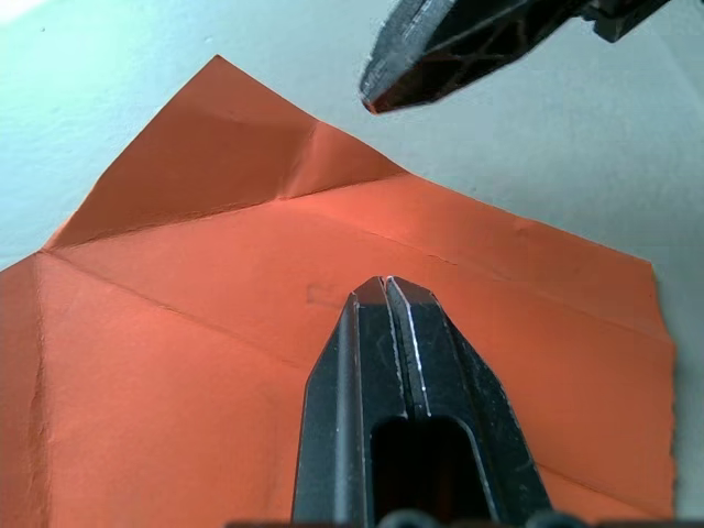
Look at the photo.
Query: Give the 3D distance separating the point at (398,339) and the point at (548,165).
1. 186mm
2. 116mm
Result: 2
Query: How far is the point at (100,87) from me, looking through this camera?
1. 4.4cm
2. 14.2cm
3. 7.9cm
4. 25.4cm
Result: 2
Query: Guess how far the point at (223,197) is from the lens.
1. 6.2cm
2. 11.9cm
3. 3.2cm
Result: 2
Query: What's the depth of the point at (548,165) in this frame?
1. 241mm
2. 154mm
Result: 2
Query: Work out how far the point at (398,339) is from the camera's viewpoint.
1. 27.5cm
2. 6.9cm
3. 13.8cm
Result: 2
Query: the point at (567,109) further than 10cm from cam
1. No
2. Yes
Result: 2
